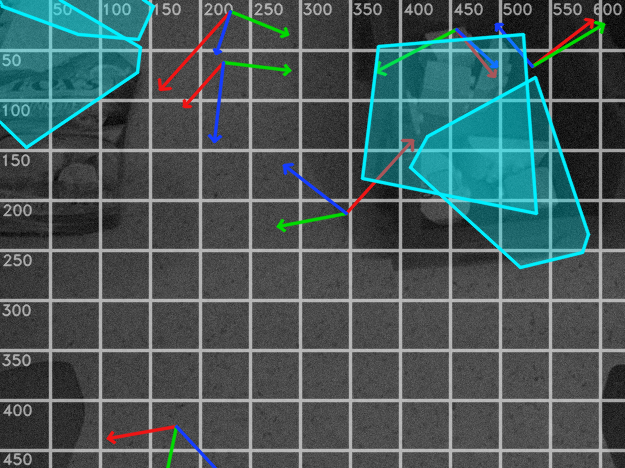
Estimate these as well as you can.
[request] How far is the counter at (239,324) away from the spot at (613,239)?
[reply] approx. 264mm
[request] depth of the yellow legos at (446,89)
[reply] approx. 424mm
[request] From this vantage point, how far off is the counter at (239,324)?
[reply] approx. 374mm
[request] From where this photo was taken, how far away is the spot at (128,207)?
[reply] approx. 415mm
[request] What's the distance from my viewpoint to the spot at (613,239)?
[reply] approx. 348mm
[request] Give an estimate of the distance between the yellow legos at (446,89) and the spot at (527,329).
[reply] approx. 199mm
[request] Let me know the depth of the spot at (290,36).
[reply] approx. 496mm
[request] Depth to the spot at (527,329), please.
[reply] approx. 371mm
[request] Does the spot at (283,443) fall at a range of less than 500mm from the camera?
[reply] yep
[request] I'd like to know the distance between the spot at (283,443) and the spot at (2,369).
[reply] approx. 196mm
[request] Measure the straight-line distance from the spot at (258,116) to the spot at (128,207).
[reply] approx. 133mm
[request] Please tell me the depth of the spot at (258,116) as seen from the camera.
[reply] approx. 454mm
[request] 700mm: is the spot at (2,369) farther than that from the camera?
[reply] nope
